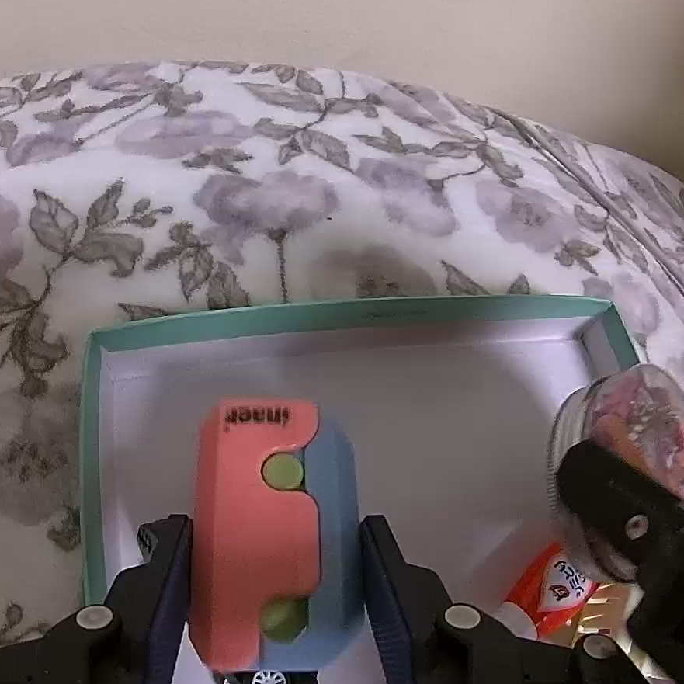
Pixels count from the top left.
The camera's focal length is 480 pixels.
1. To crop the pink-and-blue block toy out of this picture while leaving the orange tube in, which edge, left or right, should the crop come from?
Left.
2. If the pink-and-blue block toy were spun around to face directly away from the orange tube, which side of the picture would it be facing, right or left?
Left.
